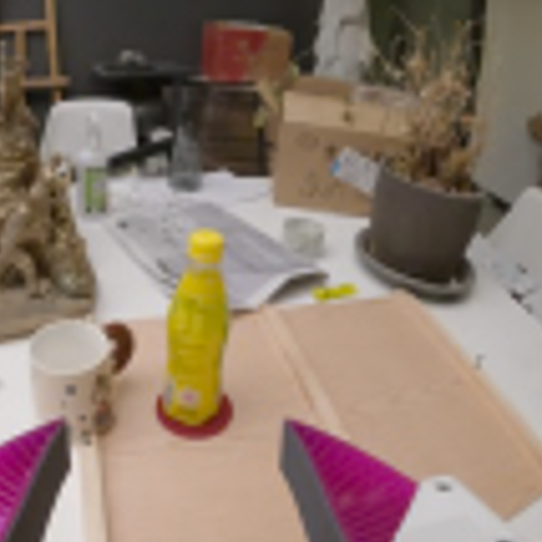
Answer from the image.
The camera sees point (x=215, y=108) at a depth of 208.4 cm.
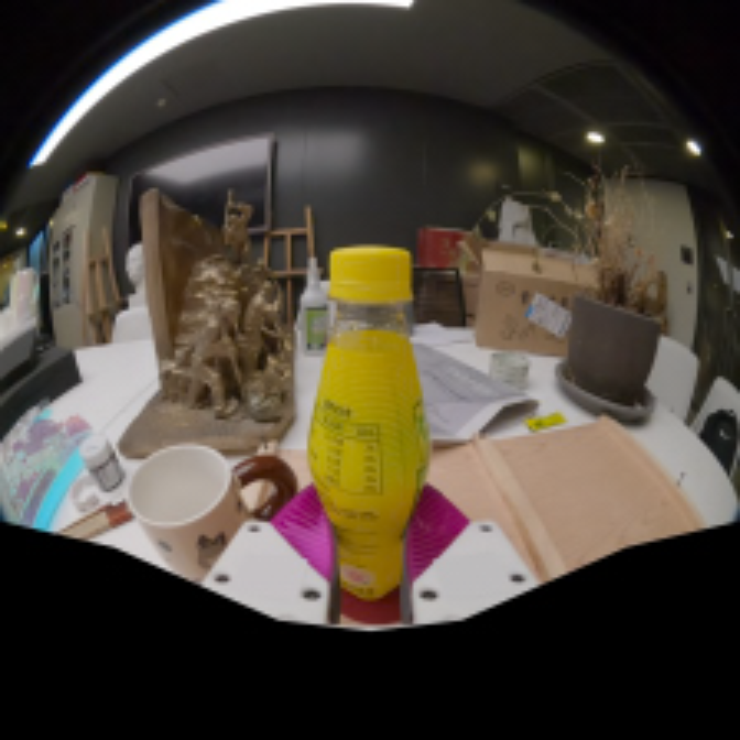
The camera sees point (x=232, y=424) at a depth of 34.7 cm.
